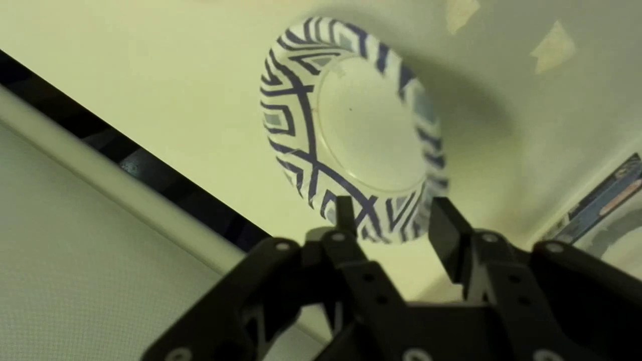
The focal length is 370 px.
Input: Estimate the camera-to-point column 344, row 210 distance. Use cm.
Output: approx. 15.0 centimeters
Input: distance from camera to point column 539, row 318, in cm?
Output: approx. 8.1 centimeters
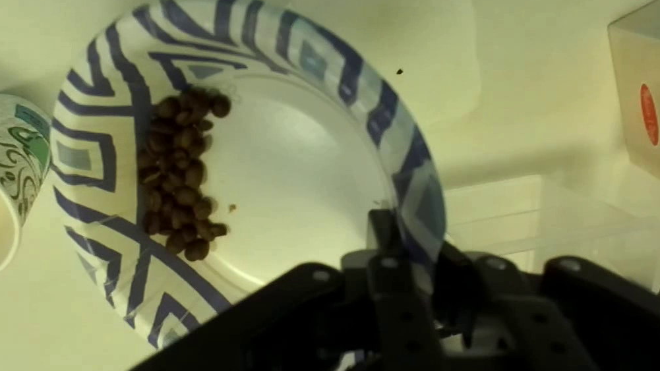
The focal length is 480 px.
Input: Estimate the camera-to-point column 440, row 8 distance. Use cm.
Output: approx. 34.0 centimeters
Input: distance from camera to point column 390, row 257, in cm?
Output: approx. 13.0 centimeters
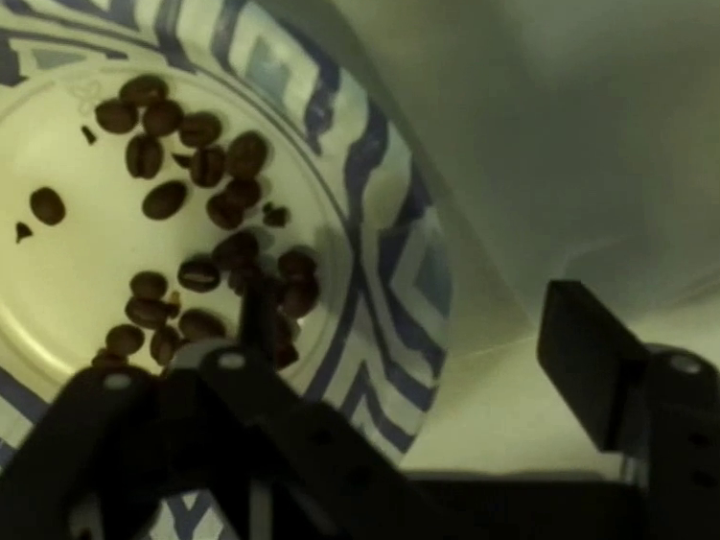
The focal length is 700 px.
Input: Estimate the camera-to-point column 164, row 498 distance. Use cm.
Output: approx. 11.7 centimeters
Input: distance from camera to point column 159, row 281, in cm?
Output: approx. 17.8 centimeters
